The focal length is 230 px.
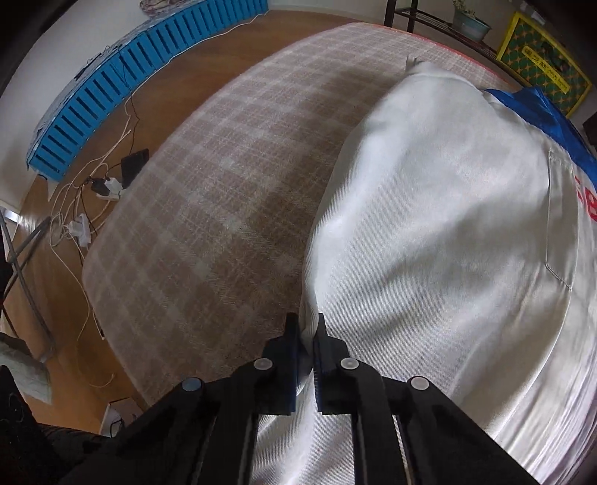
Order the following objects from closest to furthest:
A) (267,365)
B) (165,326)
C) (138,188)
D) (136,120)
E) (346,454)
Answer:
(267,365), (346,454), (165,326), (138,188), (136,120)

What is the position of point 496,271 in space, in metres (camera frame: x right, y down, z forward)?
(0.128, 0.008, 0.108)

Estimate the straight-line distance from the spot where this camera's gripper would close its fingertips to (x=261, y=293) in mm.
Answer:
29

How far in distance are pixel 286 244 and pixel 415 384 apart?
0.10 meters

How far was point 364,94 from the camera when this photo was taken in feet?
0.53

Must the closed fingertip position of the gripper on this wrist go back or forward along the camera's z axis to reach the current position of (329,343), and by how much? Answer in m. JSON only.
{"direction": "back", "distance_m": 0.039}

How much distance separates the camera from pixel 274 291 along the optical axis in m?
0.13

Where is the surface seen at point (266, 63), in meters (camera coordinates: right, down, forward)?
(-0.042, -0.240, 0.203)

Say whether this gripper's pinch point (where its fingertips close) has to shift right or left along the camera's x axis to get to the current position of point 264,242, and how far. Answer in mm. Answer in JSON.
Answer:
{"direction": "left", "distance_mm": 23}

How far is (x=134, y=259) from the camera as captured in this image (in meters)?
0.15

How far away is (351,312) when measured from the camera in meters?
0.12

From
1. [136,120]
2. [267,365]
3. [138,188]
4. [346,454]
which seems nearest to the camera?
[267,365]

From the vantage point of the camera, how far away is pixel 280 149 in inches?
6.07

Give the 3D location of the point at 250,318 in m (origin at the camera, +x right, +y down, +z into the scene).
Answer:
(-0.029, 0.034, 0.127)

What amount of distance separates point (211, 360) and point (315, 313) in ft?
0.24

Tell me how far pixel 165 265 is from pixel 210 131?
0.13 meters

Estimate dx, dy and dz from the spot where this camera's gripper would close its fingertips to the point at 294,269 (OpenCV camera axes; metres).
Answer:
(-0.005, -0.030, 0.002)

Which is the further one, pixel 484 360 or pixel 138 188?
pixel 138 188

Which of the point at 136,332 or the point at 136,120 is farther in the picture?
the point at 136,120

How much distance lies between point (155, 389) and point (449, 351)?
0.20 metres

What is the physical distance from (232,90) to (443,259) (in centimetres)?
25.4

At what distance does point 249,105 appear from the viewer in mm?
177

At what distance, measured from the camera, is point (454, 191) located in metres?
0.13

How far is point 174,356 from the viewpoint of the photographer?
125 mm

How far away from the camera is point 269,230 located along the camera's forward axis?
138 millimetres

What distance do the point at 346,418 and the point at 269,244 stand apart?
0.11 metres

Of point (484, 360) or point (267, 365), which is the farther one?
point (484, 360)
